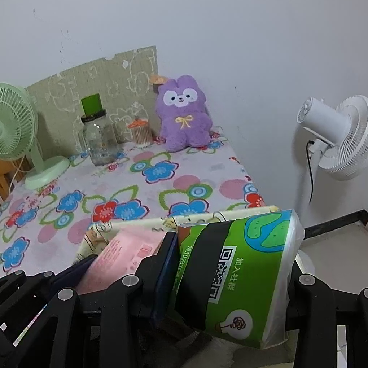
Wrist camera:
spatial distance the green tissue pack at [238, 270] to point [318, 4] = 857 mm.
the green tissue pack at [238, 270] observed depth = 72 mm.
distance from camera to point [203, 9] = 502 mm.
greater camera distance (point [107, 309], point [142, 253]) = Point [142, 253].
